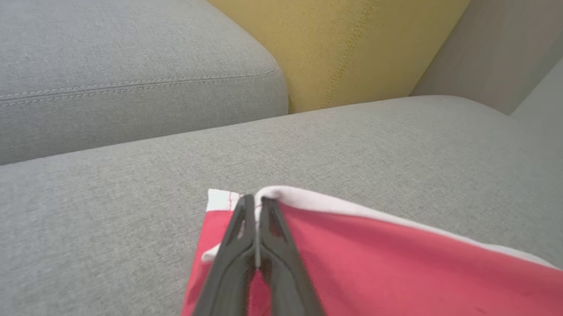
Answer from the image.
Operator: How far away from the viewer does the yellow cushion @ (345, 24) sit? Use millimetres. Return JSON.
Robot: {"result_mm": 437}
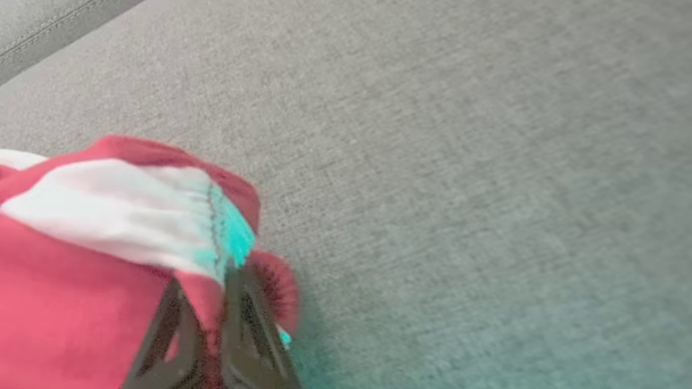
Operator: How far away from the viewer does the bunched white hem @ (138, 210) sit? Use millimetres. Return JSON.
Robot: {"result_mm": 101}
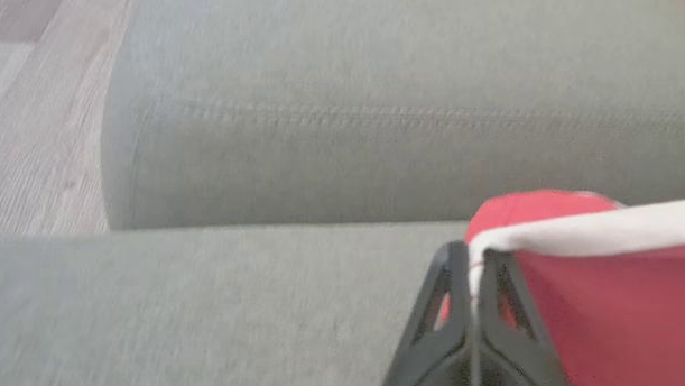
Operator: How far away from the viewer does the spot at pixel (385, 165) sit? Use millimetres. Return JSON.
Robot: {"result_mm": 377}
